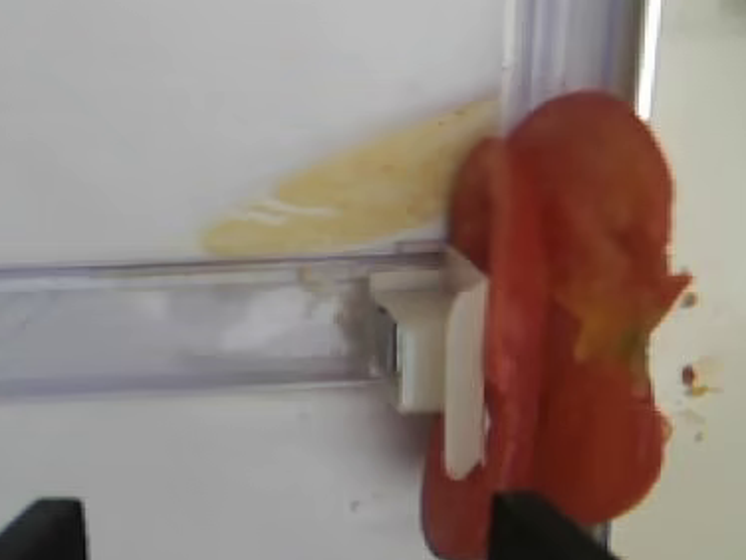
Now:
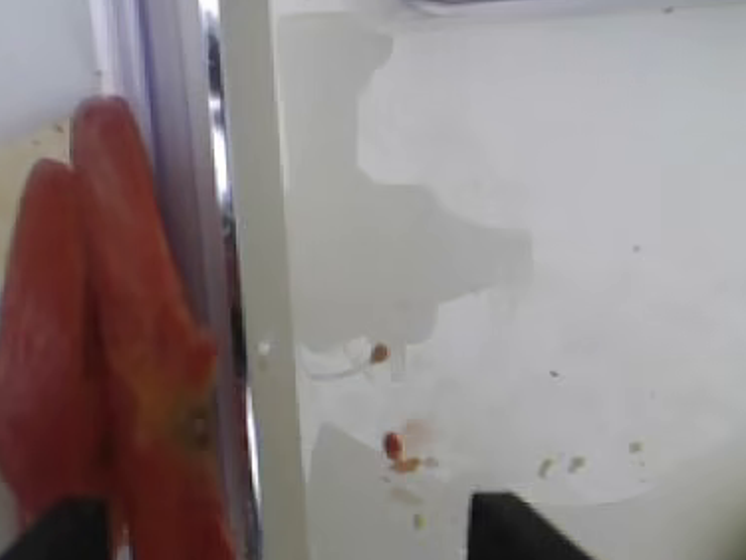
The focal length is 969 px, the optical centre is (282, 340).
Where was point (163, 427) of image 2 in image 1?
[606, 345]
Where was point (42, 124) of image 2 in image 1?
[446, 109]
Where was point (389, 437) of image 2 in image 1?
[687, 369]
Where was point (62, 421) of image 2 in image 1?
[532, 339]
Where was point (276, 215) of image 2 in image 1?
hidden
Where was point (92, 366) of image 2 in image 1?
[550, 298]
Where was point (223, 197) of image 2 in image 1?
hidden
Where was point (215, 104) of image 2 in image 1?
hidden
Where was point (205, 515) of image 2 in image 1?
[645, 411]
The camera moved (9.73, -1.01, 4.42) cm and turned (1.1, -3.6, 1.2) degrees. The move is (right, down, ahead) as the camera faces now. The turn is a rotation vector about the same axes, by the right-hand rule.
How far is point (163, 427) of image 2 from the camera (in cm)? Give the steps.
Match in image 1: (606, 345)
Lens distortion: small
With the camera's turn undone = (606, 345) rotated by (-1.1, 3.6, -1.2) degrees = (676, 356)
Shift in x = 676 - 163 = 513 px
Pixels from centre = 676 - 282 = 394 px
Depth = (focal length * move right - pixels from centre * move ahead) / shift = (969 * 9.73 - 394 * 4.42) / 513 = (9428.37 - 1741.48) / 513 = 7686.89 / 513 = 15.0 cm
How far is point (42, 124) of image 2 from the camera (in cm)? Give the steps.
Match in image 1: (446, 109)
Lens distortion: small
With the camera's turn undone = (446, 109) rotated by (-1.1, 3.6, -1.2) degrees = (504, 122)
Shift in x = 504 - 42 = 462 px
Pixels from centre = 504 - 282 = 222 px
Depth = (focal length * move right - pixels from centre * move ahead) / shift = (969 * 9.73 - 222 * 4.42) / 462 = (9428.37 - 981.24) / 462 = 8447.13 / 462 = 18.3 cm
